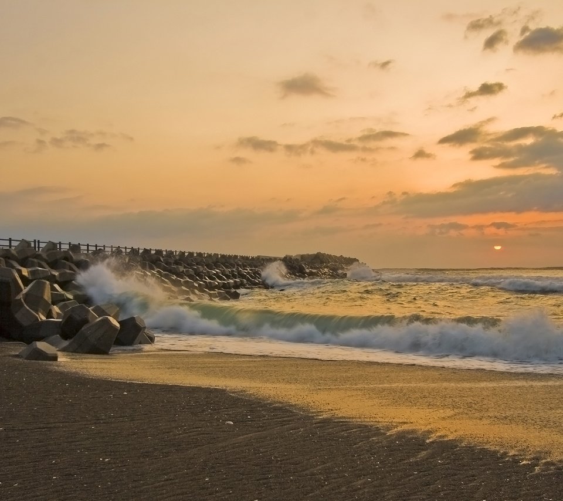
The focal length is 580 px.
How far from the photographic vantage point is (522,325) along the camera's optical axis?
1186cm

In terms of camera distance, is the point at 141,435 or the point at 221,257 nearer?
the point at 141,435

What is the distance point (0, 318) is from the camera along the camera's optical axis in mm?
11727

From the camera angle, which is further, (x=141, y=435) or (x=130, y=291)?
(x=130, y=291)

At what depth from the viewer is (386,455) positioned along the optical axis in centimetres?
412

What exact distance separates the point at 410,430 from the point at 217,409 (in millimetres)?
1763

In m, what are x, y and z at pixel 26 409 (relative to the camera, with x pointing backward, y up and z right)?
(-5.24, -1.43, -2.31)

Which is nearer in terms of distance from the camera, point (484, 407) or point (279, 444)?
point (279, 444)

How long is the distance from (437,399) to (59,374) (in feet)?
15.1

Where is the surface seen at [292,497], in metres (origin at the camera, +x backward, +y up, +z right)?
(-3.30, -1.41, 0.06)

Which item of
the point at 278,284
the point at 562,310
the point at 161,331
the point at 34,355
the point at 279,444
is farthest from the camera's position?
the point at 278,284

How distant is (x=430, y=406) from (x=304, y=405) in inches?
54.2

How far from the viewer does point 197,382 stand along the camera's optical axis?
23.6 ft

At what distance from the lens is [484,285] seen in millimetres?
34625

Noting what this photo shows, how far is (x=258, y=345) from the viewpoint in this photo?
1310cm

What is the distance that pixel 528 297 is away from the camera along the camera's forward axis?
25.0 m

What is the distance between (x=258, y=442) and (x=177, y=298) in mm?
21530

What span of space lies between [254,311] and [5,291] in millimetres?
7247

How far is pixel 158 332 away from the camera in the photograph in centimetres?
1550

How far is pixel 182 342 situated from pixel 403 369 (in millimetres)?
5708

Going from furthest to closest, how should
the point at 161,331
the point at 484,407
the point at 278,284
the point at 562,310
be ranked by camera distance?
1. the point at 278,284
2. the point at 562,310
3. the point at 161,331
4. the point at 484,407

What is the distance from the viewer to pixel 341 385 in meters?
7.45

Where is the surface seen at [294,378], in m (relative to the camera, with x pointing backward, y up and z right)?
(-7.99, -1.77, 0.18)
